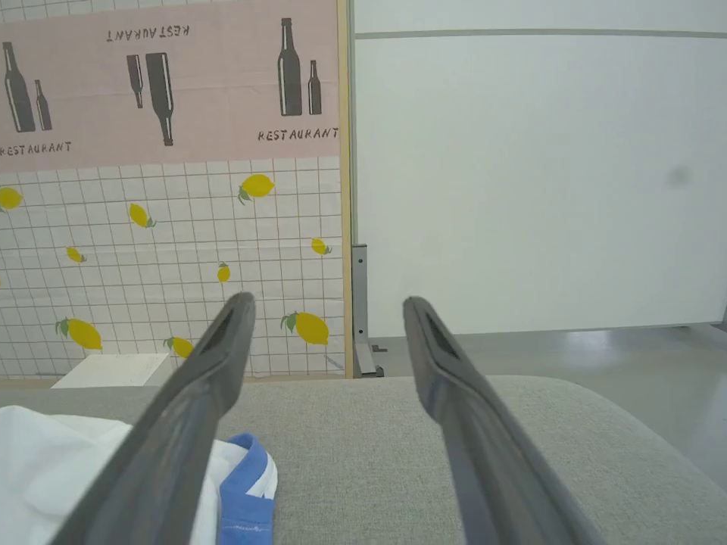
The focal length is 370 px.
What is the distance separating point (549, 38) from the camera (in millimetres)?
940

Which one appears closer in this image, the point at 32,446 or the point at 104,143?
the point at 32,446

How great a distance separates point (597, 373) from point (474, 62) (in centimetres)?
87.2

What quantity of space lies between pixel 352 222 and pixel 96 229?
2.004 ft

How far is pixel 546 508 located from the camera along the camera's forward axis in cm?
5.6

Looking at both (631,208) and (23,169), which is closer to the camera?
(23,169)

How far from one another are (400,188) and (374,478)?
0.81 m

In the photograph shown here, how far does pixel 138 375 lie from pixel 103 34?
2.407 ft

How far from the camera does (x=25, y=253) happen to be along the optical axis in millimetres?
785

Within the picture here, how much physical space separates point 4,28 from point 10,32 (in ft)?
0.05

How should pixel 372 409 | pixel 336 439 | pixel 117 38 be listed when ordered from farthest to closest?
1. pixel 117 38
2. pixel 372 409
3. pixel 336 439

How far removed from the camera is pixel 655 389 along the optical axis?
3.287 feet

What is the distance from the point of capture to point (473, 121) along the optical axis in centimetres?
97.9

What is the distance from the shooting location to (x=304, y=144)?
0.78 metres

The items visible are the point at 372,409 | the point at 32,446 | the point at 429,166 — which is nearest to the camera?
the point at 32,446

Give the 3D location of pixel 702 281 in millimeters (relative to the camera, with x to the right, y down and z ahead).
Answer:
(976, 25, 1173)

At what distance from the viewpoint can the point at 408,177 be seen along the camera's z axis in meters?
1.00

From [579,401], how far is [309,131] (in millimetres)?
653

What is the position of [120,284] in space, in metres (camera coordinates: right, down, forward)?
(-0.583, 0.028, 0.830)

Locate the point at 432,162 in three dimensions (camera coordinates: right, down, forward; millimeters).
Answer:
(177, -287, 998)

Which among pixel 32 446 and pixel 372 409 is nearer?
pixel 32 446

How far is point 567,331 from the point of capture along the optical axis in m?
1.19

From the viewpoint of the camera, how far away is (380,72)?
36.24 inches
